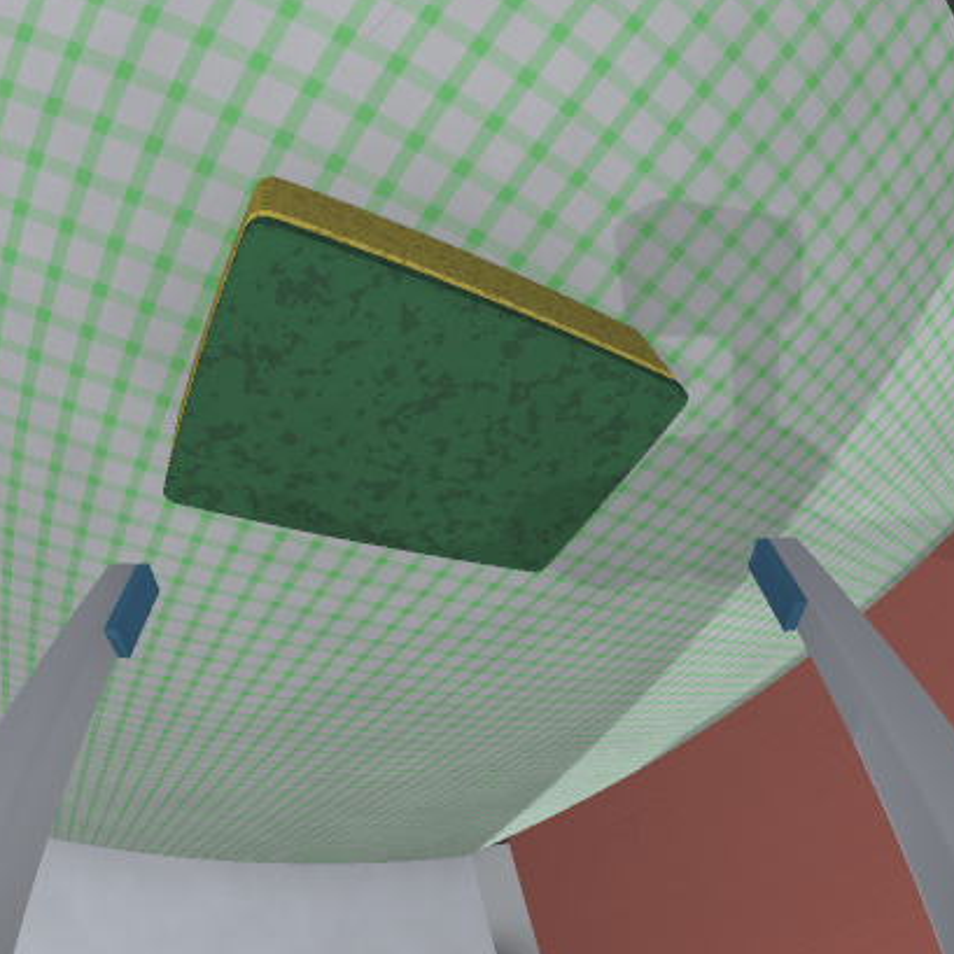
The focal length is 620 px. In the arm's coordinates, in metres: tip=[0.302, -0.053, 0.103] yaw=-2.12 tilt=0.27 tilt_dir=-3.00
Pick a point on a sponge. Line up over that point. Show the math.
Sponge: pixel (407, 390)
Spot straight below the gripper: (412, 414)
Offset right in the picture ≈ -0.001 m
Offset up in the picture ≈ 0.006 m
Picture right, in the arm's axes = (cos(yaw), sin(yaw)) = (cos(-2.12), sin(-2.12)) = (-0.522, -0.853)
Picture up, in the arm's axes = (-sin(yaw), cos(yaw)) = (0.853, -0.522)
Move = offset right * picture right + offset up * picture up = -0.001 * (-0.522, -0.853) + 0.006 * (0.853, -0.522) = (0.006, -0.002) m
Goal = tip + move = (0.302, -0.053) + (0.006, -0.002) = (0.308, -0.055) m
Distance to move = sqrt(0.006^2 + (-0.002)^2) = 0.006 m
Already lined up (within 0.02 m)? 0.006 < 0.02, so yes
